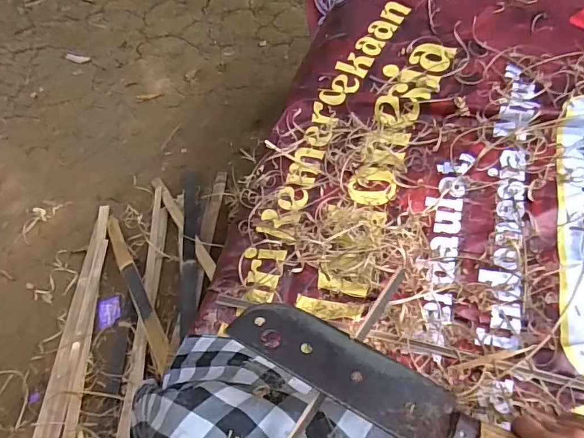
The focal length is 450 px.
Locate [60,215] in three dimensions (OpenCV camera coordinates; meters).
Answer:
(-0.706, -0.011, 1.391)

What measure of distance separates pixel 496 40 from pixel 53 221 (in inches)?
50.61

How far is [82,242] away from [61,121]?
0.527 meters

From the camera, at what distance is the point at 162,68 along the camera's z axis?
168.5 cm

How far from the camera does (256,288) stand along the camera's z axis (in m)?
0.697

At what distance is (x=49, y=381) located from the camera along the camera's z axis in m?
1.115

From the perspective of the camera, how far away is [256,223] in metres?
0.778

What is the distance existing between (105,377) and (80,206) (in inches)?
21.91

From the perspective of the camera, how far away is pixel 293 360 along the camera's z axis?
411 mm

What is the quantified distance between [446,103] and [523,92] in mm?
166

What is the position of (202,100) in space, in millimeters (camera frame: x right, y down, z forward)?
(-317, -421, 1600)

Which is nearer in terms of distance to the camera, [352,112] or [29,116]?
[352,112]

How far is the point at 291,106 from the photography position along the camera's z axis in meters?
0.883

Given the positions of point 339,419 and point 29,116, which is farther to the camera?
point 29,116

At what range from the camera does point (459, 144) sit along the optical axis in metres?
0.783

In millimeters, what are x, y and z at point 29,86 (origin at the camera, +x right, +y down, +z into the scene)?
(-974, -491, 1695)

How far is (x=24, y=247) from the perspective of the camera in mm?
1345

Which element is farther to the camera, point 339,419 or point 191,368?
point 191,368

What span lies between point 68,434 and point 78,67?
4.253 ft

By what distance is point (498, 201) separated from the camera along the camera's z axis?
0.727 metres

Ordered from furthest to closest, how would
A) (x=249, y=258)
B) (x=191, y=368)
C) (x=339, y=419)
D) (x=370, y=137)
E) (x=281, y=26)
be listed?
(x=281, y=26) > (x=370, y=137) > (x=249, y=258) > (x=191, y=368) > (x=339, y=419)

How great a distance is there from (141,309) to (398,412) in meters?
0.784

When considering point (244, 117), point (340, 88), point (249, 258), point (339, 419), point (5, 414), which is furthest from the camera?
point (244, 117)
